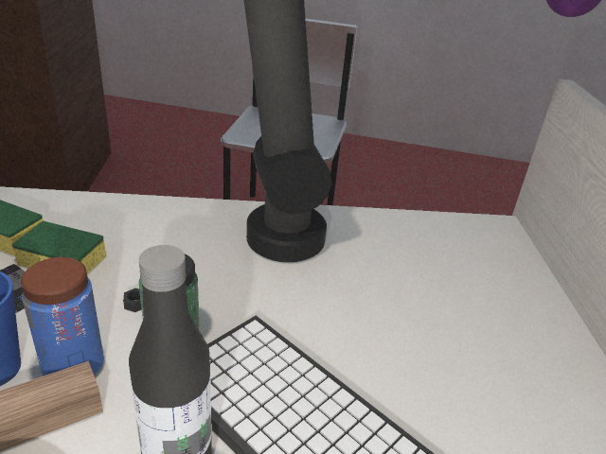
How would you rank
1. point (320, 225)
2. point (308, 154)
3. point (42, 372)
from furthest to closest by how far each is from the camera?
point (320, 225) → point (308, 154) → point (42, 372)

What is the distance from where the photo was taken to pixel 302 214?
0.74m

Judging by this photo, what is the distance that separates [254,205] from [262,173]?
17.3 cm

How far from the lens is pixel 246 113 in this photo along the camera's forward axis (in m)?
2.33

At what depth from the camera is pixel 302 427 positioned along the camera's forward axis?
1.694ft

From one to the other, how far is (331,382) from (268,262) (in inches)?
9.15

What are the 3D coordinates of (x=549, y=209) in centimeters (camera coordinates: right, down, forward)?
(35.9, -2.6, 80.1)

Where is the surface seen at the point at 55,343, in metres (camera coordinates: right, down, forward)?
(-0.233, 0.110, 0.516)

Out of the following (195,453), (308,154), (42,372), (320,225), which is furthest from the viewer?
(320,225)

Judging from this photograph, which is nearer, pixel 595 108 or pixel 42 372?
pixel 42 372

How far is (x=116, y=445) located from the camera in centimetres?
50.5

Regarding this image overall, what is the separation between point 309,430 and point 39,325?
0.878 feet

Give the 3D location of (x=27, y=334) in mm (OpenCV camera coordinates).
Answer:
(-305, 119, 609)

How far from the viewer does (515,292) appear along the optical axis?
739 mm

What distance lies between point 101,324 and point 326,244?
0.33m

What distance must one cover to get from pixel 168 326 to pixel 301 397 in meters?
0.22

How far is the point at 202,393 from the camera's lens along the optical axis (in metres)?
0.42

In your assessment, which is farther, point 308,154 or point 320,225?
point 320,225

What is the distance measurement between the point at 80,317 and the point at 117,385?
0.301ft

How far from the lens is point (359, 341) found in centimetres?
63.9

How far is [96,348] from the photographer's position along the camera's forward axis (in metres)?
0.55

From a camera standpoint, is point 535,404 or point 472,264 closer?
point 535,404

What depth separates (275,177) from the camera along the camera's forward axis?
683 millimetres
